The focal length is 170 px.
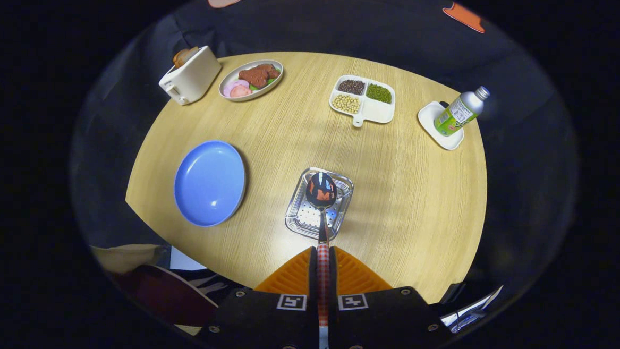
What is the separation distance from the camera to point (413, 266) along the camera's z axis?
9.94 inches

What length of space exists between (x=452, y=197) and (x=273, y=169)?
392 mm

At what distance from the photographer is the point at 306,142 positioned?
35.3cm

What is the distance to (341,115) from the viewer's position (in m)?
0.363

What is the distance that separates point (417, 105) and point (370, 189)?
292 mm

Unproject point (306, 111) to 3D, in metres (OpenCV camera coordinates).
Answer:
(-0.011, -0.165, 0.376)

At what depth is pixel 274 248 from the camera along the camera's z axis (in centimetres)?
29.5

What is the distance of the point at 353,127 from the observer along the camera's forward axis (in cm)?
35.2

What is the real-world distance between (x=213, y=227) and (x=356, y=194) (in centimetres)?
30.7

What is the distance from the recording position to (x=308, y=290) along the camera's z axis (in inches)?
2.91

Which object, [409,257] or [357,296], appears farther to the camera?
[409,257]

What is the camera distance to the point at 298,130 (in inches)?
14.28

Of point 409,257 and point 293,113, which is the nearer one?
point 409,257

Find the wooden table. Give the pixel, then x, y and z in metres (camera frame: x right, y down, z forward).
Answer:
(404, 192), at (0.182, 0.040, 0.299)

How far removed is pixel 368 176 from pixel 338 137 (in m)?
0.111

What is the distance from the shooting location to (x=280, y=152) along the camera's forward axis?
13.83 inches

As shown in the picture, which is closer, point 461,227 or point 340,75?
point 461,227

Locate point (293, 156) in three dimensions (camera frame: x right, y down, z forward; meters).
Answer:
(-0.033, -0.040, 0.345)
